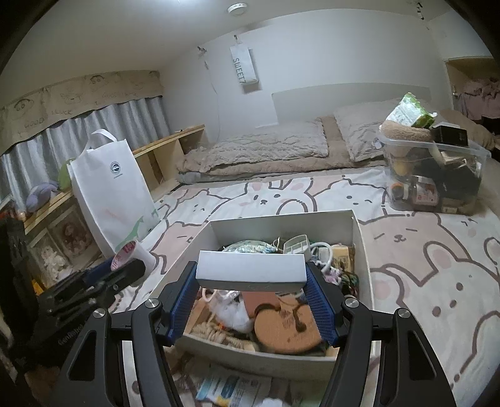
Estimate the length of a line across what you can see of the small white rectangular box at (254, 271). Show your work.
True span ≈ 6.2 cm
Edges: (196, 269), (306, 274)
Apparent span = √((306 - 196)² + (274 - 269)²) = 110 px
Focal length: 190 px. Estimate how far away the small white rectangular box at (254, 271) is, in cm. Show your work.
Distance = focal length × true span / apparent span = 190 × 6.2 / 110 = 10.7 cm
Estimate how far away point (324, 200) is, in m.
0.59
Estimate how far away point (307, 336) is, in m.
0.18
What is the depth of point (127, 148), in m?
0.59
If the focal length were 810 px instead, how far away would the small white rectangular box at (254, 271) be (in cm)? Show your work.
Distance = focal length × true span / apparent span = 810 × 6.2 / 110 = 45.7 cm
